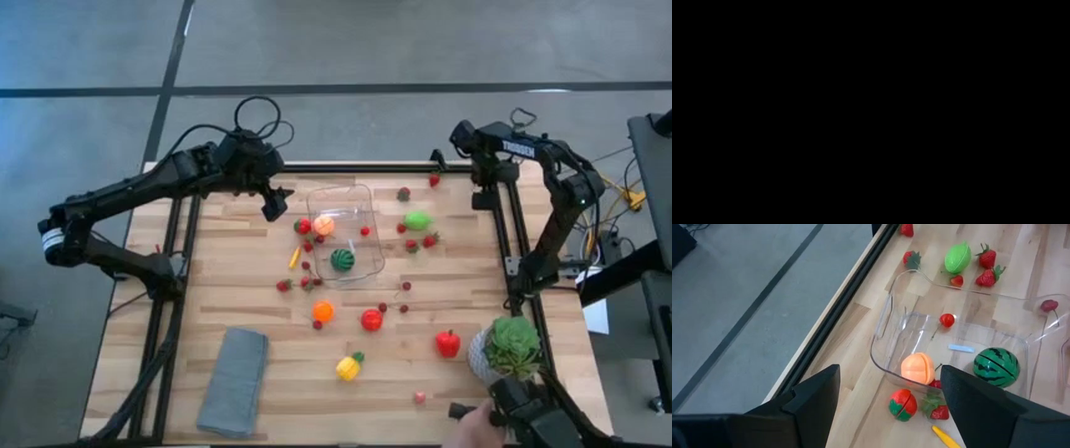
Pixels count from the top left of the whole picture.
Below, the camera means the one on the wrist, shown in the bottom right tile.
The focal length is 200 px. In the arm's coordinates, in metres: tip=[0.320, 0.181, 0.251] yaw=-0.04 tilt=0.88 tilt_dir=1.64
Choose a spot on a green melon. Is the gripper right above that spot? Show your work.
Green melon: at (995, 365)
Spot straight below the gripper: (899, 426)
Gap right in the image ≈ 0.144 m
Gap up in the image ≈ 0.071 m
Image right, in the arm's axes = (cos(yaw), sin(yaw)) = (cos(-0.04), sin(-0.04)) = (0.999, -0.040)
Image up, in the arm's axes = (-sin(yaw), cos(yaw)) = (0.040, 0.999)
Move = gap right × image right + gap up × image up = 0.144 × (0.999, -0.040) + 0.071 × (0.040, 0.999) = (0.147, 0.065) m
Target = tip + move = (0.320, 0.181) + (0.147, 0.065) = (0.467, 0.246) m
Length of the move = √(0.147² + 0.065²) = 0.161 m
Lined up (within 0.02 m)? 0.161 ≥ 0.02, so no
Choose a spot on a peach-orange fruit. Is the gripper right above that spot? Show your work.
Peach-orange fruit: at (917, 367)
Spot straight below the gripper: (899, 426)
Gap right in the image ≈ 0.034 m
Gap up in the image ≈ 0.076 m
Image right, in the arm's axes = (cos(yaw), sin(yaw)) = (cos(-0.04), sin(-0.04)) = (0.999, -0.040)
Image up, in the arm's axes = (-sin(yaw), cos(yaw)) = (0.040, 0.999)
Move = gap right × image right + gap up × image up = 0.034 × (0.999, -0.040) + 0.076 × (0.040, 0.999) = (0.037, 0.075) m
Target = tip + move = (0.320, 0.181) + (0.037, 0.075) = (0.357, 0.256) m
Length of the move = √(0.037² + 0.075²) = 0.084 m
Lined up (within 0.02 m)? 0.084 ≥ 0.02, so no
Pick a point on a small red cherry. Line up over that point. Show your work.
Small red cherry: at (947, 320)
Spot straight below the gripper: (899, 426)
Gap right in the image ≈ 0.099 m
Gap up in the image ≈ 0.173 m
Image right, in the arm's axes = (cos(yaw), sin(yaw)) = (cos(-0.04), sin(-0.04)) = (0.999, -0.040)
Image up, in the arm's axes = (-sin(yaw), cos(yaw)) = (0.040, 0.999)
Move = gap right × image right + gap up × image up = 0.099 × (0.999, -0.040) + 0.173 × (0.040, 0.999) = (0.106, 0.169) m
Target = tip + move = (0.320, 0.181) + (0.106, 0.169) = (0.426, 0.350) m
Length of the move = √(0.106² + 0.169²) = 0.199 m
Already lined up (within 0.02 m)? 0.199 ≥ 0.02, so no
